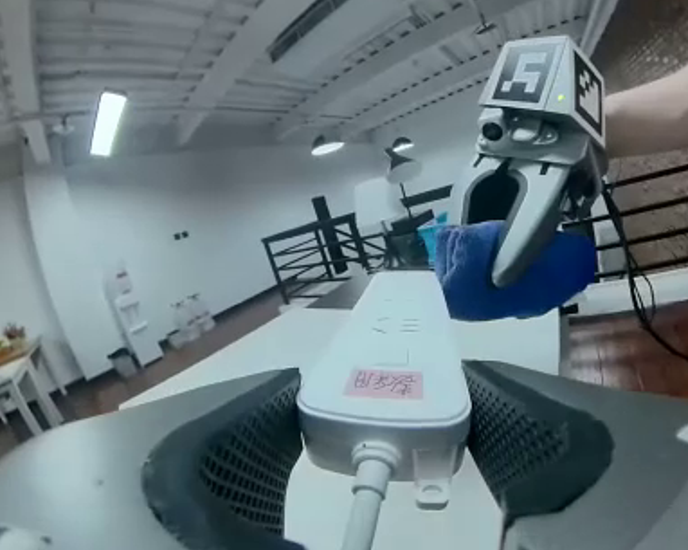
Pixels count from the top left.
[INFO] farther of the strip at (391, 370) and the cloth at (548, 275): the cloth
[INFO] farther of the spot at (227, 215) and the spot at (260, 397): the spot at (227, 215)
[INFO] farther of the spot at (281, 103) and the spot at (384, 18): the spot at (281, 103)
